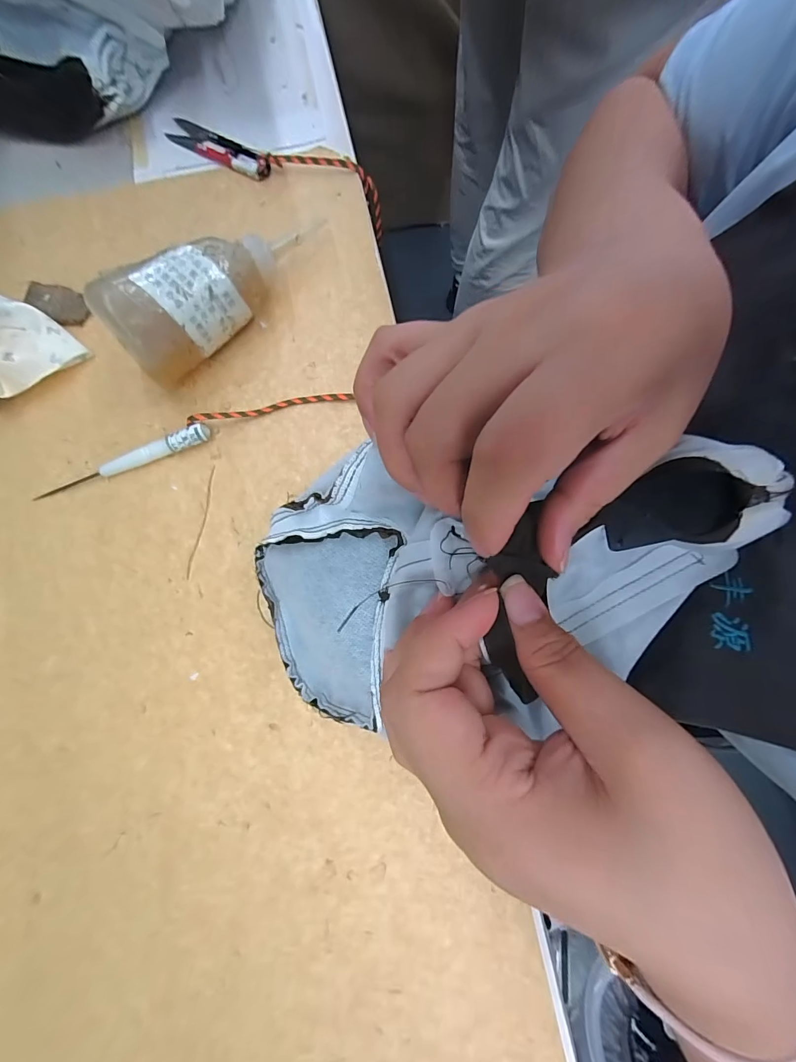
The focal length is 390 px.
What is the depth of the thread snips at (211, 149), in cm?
33.1
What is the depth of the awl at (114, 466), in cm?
27.7
